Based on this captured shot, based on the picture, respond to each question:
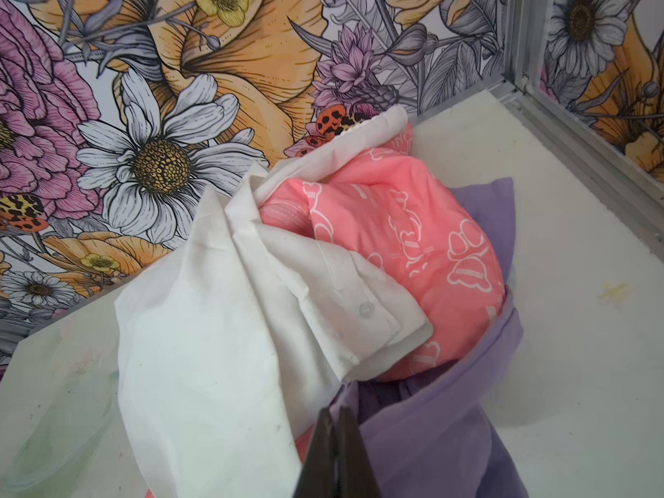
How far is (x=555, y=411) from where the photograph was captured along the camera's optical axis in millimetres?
216

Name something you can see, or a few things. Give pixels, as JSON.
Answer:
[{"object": "cloth", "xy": [442, 430]}]

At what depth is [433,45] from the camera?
414 millimetres

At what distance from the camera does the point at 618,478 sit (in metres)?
0.186

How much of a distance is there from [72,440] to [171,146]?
18.18 inches

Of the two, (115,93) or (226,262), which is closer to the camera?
(226,262)

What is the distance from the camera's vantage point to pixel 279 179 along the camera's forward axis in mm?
282

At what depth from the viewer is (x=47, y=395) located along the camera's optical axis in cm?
52.2

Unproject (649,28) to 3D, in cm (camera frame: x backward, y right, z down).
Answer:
(-27.2, 30.0, -19.5)

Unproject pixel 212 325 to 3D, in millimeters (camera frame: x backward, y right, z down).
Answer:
(-207, -89, 54)

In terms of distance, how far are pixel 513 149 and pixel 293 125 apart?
12.42 inches

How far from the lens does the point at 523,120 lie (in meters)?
0.375

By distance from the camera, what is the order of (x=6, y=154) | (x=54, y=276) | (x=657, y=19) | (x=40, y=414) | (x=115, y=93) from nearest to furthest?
1. (x=657, y=19)
2. (x=115, y=93)
3. (x=6, y=154)
4. (x=40, y=414)
5. (x=54, y=276)

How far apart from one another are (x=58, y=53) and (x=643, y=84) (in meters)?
0.648

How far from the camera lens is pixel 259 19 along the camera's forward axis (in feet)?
1.168

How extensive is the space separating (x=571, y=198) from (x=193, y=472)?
1.356ft

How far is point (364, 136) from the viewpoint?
31.9 centimetres

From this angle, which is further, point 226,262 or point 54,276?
point 54,276
